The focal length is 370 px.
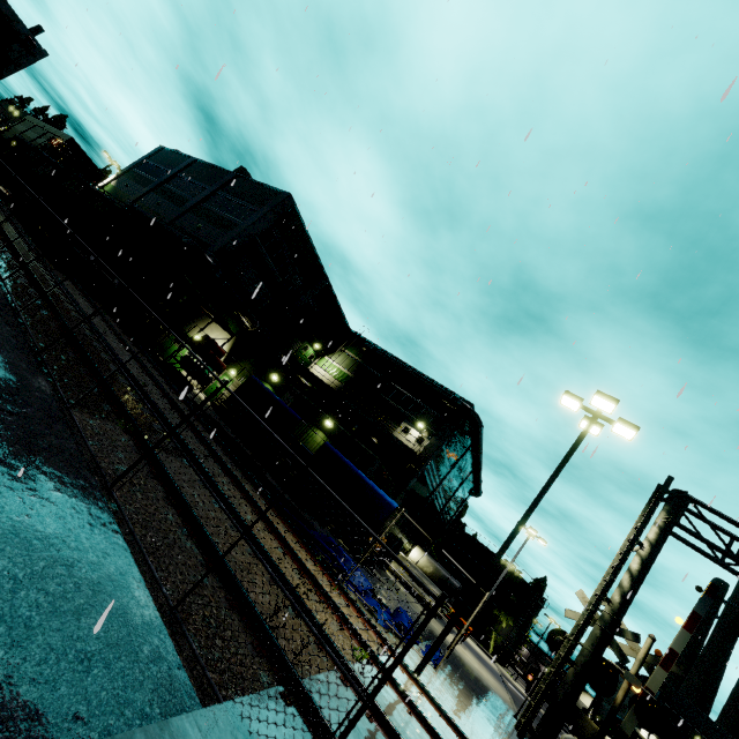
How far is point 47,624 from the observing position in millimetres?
2998

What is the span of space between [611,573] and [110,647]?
11754mm

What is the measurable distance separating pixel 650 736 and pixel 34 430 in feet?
276

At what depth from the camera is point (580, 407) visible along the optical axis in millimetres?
12984

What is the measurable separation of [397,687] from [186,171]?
42443mm

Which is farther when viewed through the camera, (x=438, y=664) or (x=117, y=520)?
(x=438, y=664)

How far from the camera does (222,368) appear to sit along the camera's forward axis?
2039 centimetres

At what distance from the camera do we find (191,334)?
27.9m

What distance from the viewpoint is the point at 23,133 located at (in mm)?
62656

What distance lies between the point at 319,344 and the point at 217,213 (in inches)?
600

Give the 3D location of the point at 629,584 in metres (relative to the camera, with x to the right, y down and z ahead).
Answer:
(7.12, 5.89, 10.10)

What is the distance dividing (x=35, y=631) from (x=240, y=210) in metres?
30.9

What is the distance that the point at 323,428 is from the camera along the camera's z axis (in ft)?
83.4

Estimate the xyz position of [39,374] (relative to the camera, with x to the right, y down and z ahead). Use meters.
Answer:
(-5.96, 0.09, 6.68)

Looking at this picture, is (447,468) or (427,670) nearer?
(427,670)

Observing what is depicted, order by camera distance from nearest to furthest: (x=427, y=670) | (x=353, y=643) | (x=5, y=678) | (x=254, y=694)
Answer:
(x=5, y=678), (x=254, y=694), (x=353, y=643), (x=427, y=670)

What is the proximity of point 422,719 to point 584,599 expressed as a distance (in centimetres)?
640

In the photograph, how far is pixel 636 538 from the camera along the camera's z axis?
1047 centimetres

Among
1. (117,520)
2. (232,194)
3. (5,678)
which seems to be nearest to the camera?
(5,678)

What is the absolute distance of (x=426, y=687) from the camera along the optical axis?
29.6 ft

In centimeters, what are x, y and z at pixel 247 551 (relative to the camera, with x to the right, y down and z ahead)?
(-239, 357, 726)

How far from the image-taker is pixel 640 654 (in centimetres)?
1041

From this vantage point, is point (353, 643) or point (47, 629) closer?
point (47, 629)
